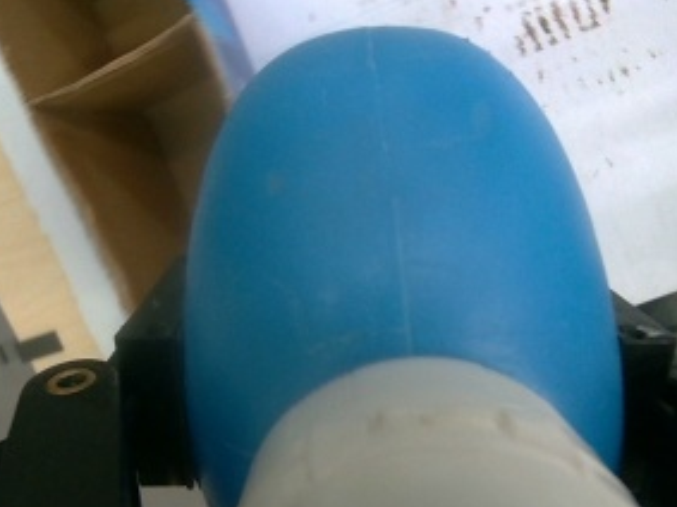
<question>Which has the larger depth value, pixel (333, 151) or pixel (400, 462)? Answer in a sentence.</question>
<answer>Of pixel (333, 151) and pixel (400, 462), the one farther from the camera is pixel (333, 151).</answer>
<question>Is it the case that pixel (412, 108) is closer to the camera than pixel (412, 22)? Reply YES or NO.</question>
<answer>YES.</answer>
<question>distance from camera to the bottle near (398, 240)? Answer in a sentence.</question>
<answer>The image puts the bottle near (398, 240) at a depth of 70mm.</answer>
